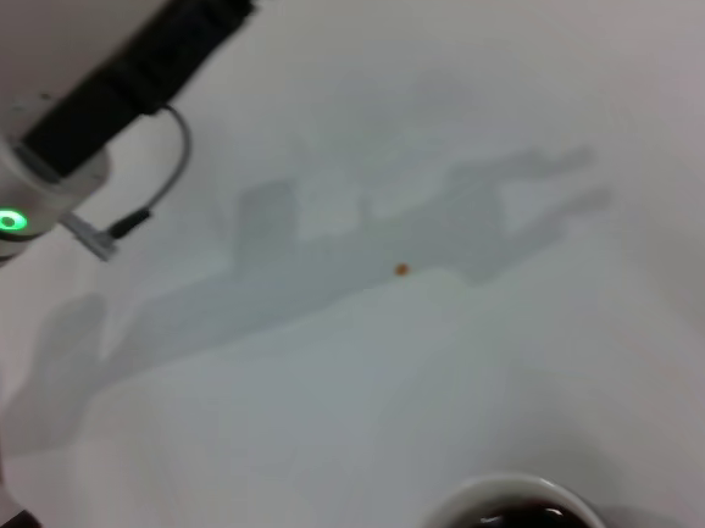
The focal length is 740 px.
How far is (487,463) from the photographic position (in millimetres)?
369

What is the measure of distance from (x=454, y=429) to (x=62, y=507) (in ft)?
0.851

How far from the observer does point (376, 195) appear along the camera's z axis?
0.494m

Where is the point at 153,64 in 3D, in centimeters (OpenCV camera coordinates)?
(-7.5, -7.5, 28.3)

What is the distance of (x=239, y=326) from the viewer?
0.482 m

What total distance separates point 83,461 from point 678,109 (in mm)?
424

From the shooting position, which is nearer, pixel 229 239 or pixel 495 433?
pixel 495 433

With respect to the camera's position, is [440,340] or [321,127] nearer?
[440,340]

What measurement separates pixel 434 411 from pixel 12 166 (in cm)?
23.6

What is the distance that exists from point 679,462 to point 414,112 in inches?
11.47

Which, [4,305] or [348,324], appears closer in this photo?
[348,324]

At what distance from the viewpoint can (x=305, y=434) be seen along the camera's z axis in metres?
0.418

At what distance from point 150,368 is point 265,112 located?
0.223 m

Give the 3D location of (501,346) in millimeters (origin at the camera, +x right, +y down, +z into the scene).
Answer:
(81, 45, 397)

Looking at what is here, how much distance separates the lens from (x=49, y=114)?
0.313 meters

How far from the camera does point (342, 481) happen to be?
40.0cm

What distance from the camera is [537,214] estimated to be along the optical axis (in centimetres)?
43.3

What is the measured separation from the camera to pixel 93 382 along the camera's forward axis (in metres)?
0.510

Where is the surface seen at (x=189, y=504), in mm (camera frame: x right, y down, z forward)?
(-95, 140, 436)

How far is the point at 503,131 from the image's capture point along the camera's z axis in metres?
0.478

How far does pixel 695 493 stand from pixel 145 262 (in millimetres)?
395
